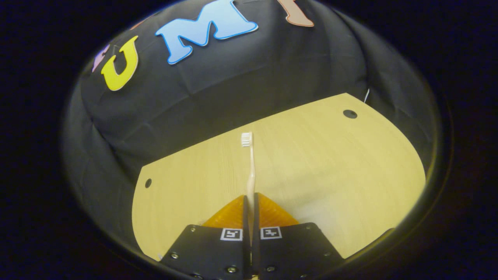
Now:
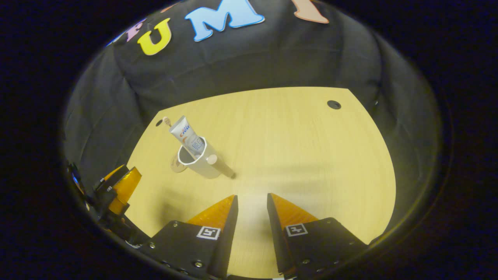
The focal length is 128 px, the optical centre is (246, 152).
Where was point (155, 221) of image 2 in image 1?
out of view
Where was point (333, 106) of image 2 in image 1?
[350, 115]
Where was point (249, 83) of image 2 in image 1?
[250, 111]
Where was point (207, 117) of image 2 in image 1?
[222, 169]
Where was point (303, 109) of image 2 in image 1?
[334, 129]
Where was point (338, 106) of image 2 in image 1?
[354, 115]
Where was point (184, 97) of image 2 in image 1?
[168, 144]
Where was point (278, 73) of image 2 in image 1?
[281, 92]
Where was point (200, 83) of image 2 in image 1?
[186, 123]
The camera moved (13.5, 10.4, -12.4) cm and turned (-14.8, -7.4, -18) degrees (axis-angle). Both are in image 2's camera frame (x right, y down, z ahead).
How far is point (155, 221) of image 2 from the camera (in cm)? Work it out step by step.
Match in image 1: out of view, so can't triangulate
Depth by eye ≈ 26.0 cm
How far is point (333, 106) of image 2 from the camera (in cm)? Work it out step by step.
Match in image 1: (350, 115)
Lens distortion: too large to triangulate
Depth by eye ≈ 35.8 cm
